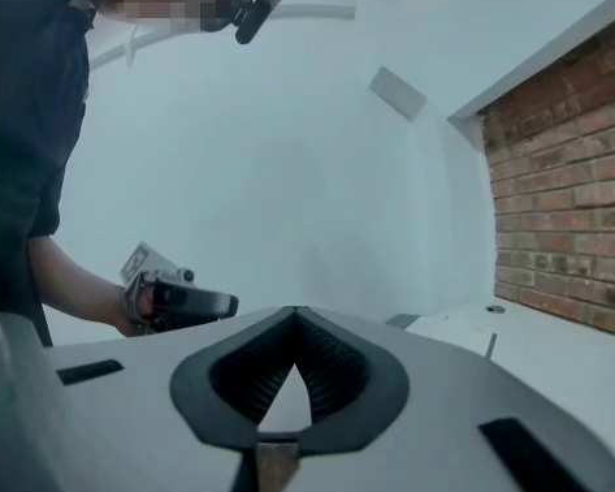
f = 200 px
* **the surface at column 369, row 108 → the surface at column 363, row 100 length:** 1.6 in
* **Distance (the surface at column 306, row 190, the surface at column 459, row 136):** 23.7 in
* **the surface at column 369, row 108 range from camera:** 24.6 in
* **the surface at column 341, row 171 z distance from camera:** 24.8 in
